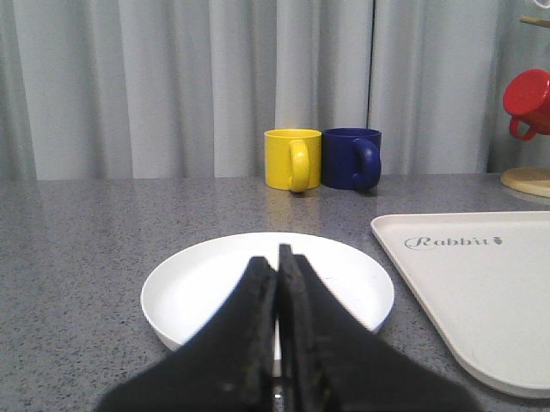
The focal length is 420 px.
The white plate near (207, 283) is how far from the camera in centimeters? Use a full sentence.
From the lens, the white plate near (207, 283) is about 35.6 centimetres away.
Tell me by how much the surface at (252, 25) is farther from the camera than the surface at (55, 391). Report lengths in centimeters. Use a full sentence.
Subtracting the depth of the surface at (55, 391) from that of the surface at (252, 25) gives 43.4 centimetres.
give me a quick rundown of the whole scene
A gray speckled tabletop holds a round white dish and a white tray with writing on it. Mugs are at the back in front of a pale curtain, with a red one hanging at the right edge. The dark gripper fingers reach in from the bottom.
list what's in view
mugs, white dish, white tray, wooden pieces, curtain, table, gripper
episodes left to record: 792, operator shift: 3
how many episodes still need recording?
792 episodes
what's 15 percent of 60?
9
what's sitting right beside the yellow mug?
A dark blue mug is right next to it.
